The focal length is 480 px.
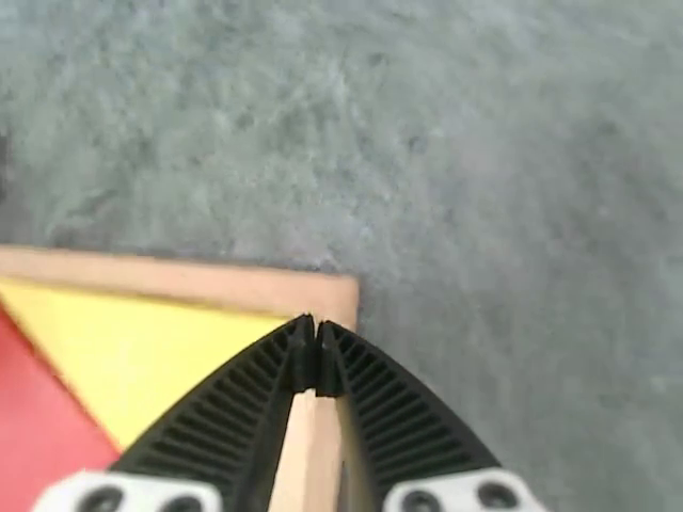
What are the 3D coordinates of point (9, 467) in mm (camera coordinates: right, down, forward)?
(-105, 65, 146)

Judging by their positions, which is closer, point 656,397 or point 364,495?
point 364,495

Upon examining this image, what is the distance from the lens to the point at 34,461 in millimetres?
148

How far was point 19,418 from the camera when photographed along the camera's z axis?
0.482ft

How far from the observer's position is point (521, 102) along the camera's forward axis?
16.5 centimetres

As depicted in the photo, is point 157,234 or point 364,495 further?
point 157,234

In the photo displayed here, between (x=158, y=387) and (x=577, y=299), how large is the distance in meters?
0.142

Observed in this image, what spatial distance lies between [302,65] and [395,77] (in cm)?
3.1

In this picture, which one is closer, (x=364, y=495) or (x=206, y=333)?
(x=364, y=495)

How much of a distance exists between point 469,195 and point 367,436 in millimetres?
99

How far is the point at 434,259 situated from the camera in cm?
16.3

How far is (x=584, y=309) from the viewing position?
0.166 meters

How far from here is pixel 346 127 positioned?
0.526 ft

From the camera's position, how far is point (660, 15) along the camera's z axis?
0.552 ft

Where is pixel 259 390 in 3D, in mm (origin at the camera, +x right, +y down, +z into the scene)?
(-19, 28, 99)

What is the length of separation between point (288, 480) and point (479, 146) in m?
0.127

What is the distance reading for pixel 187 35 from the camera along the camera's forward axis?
0.514 ft
